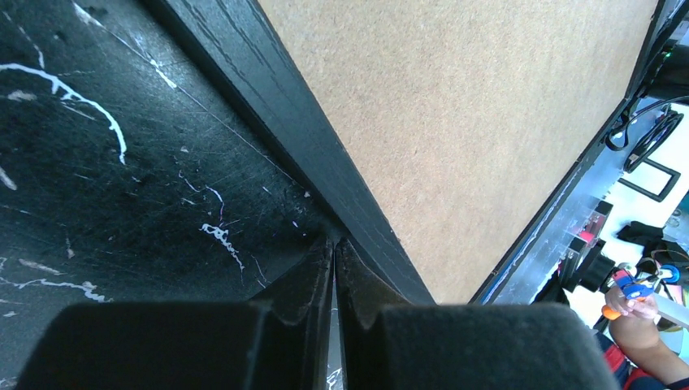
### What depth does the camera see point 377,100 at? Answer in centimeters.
11.3 cm

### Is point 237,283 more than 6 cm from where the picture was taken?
Yes

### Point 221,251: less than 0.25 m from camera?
Yes

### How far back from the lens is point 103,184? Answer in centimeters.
8.0 cm

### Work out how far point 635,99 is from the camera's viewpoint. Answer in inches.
16.9 in

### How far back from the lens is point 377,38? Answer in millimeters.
101 mm

